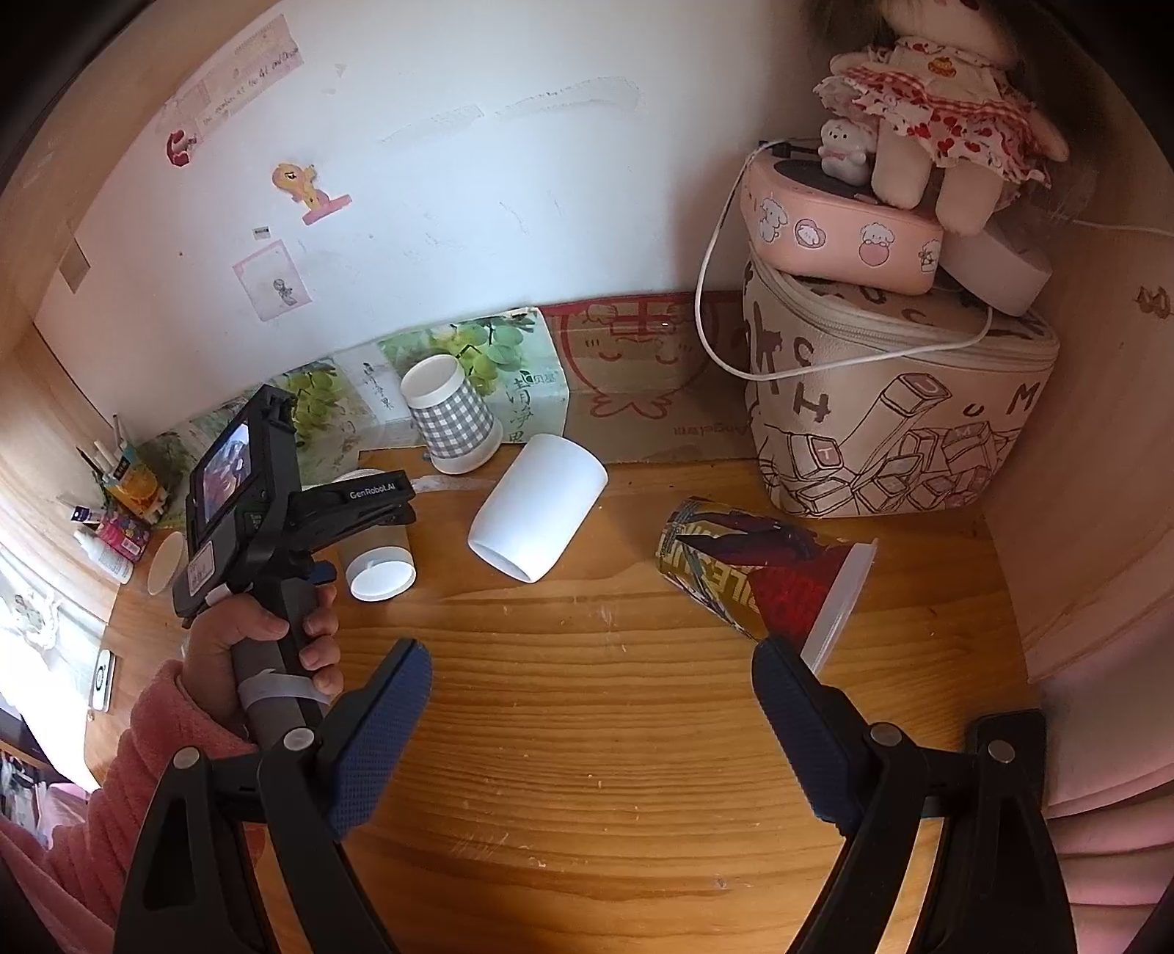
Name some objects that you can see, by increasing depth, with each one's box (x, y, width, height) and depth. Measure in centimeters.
- pink cartoon box: [740, 151, 203, 144]; 16.0 cm
- printed beige storage bag: [743, 252, 316, 265]; 20.0 cm
- white cup: [468, 434, 140, 149]; 27.8 cm
- gray checkered cup: [401, 354, 102, 121]; 34.8 cm
- cardboard box: [542, 291, 214, 172]; 38.5 cm

